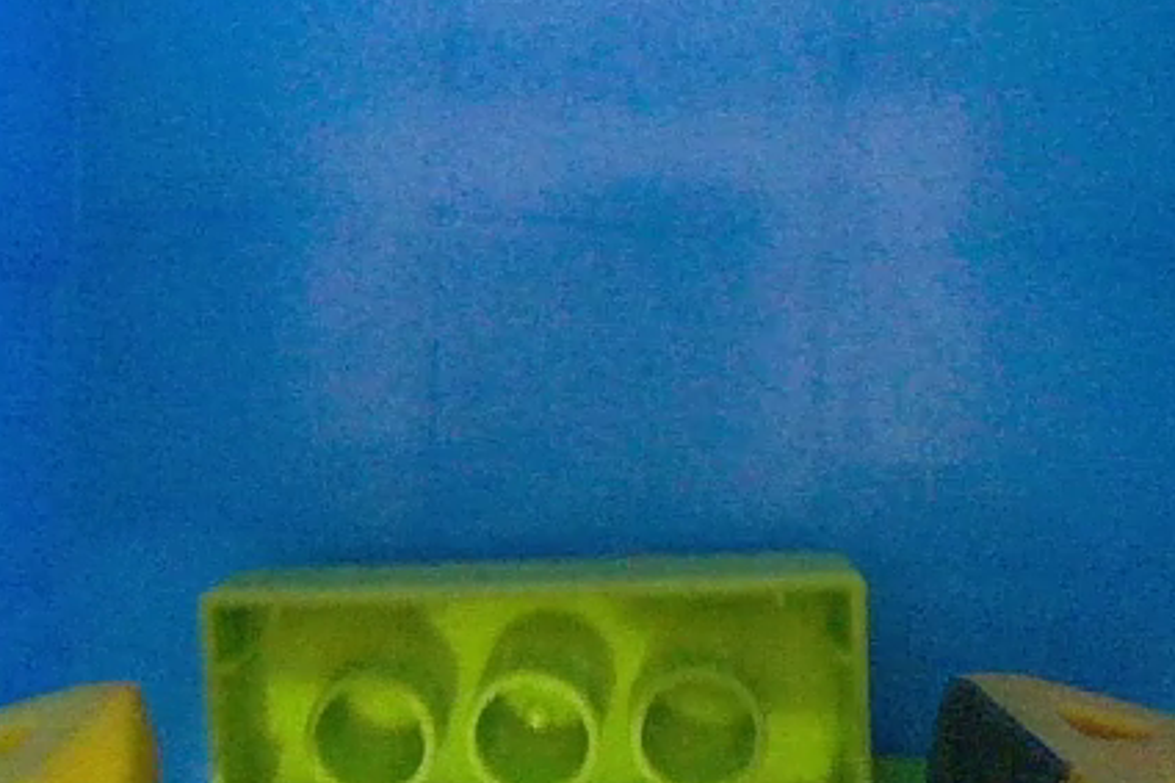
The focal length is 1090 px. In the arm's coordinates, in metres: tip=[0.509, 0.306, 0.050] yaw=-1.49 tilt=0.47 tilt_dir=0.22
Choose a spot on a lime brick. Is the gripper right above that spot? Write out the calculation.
Lime brick: pixel (534, 729)
Going straight down, the gripper lands at: (553, 684)
Offset right in the picture ≈ -0.003 m
Offset up in the picture ≈ -0.007 m
Picture right, in the arm's axes = (cos(yaw), sin(yaw)) = (cos(-1.49), sin(-1.49)) = (0.081, -0.997)
Picture up, in the arm's axes = (-sin(yaw), cos(yaw)) = (0.997, 0.081)
Move = offset right · picture right + offset up · picture up = -0.003 · (0.081, -0.997) + (-0.007) · (0.997, 0.081) = (-0.007, 0.002) m
Goal = tip + move = (0.509, 0.306) + (-0.007, 0.002) = (0.502, 0.308) m
Length of the move = √((-0.007)² + 0.002²) = 0.007 m
Lined up (within 0.02 m)? 0.007 < 0.02, so yes
